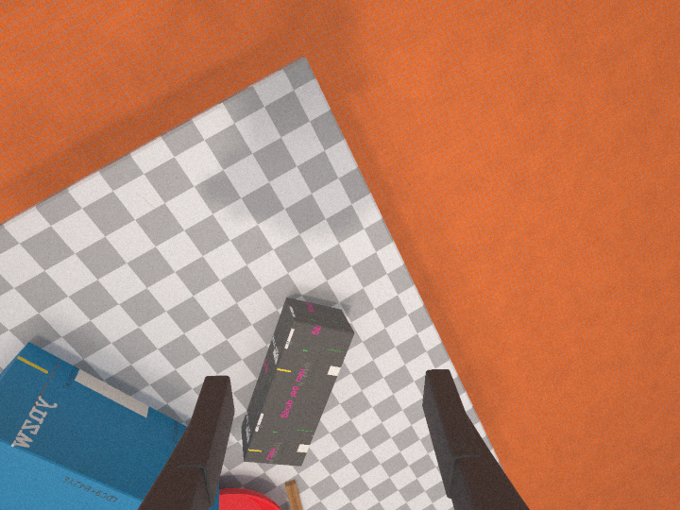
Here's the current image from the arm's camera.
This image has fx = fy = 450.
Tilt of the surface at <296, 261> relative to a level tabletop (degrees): 0 degrees
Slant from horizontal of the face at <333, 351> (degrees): 0 degrees
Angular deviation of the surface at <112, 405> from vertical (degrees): 0 degrees
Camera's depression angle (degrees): 65 degrees
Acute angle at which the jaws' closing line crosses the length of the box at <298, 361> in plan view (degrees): 69 degrees
